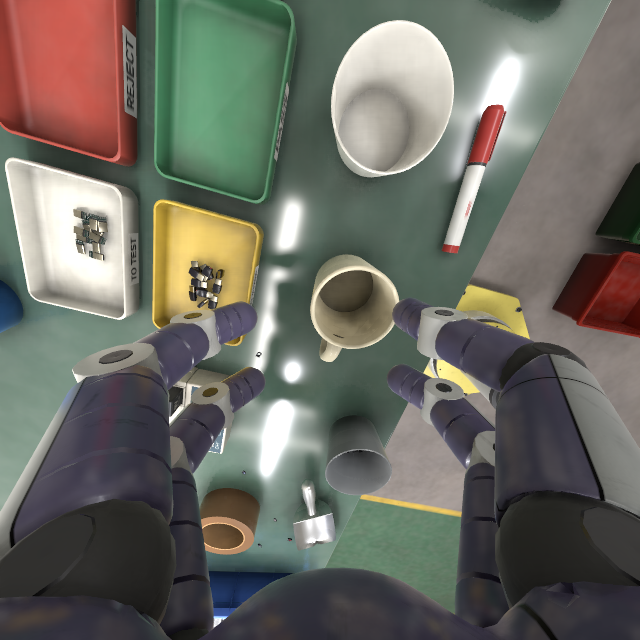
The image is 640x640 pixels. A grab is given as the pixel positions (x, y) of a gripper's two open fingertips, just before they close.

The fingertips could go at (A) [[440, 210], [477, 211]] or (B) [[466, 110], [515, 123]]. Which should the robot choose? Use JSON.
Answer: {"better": "A", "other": "off_balance"}

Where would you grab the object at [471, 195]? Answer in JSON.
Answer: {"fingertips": [[449, 183], [483, 188]]}

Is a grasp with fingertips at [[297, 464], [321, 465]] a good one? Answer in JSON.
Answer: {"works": false, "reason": "misses"}

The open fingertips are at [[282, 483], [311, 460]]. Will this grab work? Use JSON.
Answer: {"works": false, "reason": "slips"}

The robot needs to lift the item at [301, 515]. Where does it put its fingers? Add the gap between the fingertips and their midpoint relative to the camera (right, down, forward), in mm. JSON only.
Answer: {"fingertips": [[299, 489], [321, 487]], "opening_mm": 38, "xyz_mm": [-17, 304, 438]}

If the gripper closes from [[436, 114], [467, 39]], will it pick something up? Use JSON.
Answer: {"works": false, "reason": "finger_hits_object"}

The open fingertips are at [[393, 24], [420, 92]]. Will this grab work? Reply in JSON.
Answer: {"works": false, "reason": "finger_hits_object"}

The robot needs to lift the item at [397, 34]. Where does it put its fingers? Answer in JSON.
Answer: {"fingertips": [[395, 97], [421, 18]]}

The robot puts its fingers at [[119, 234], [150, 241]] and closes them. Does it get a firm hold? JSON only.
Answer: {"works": true}

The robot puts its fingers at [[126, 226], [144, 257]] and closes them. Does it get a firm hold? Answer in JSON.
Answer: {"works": false, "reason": "finger_hits_object"}

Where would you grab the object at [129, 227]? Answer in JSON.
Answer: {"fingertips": [[119, 239], [151, 245]]}

